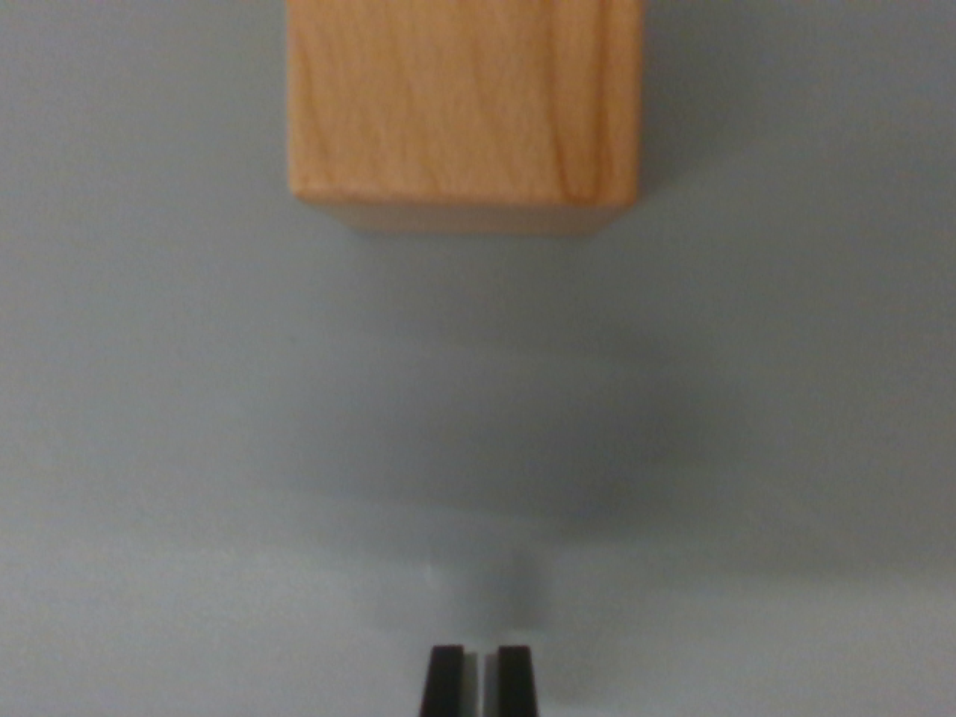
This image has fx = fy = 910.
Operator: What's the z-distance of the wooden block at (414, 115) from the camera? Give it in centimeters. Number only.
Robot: 11.2
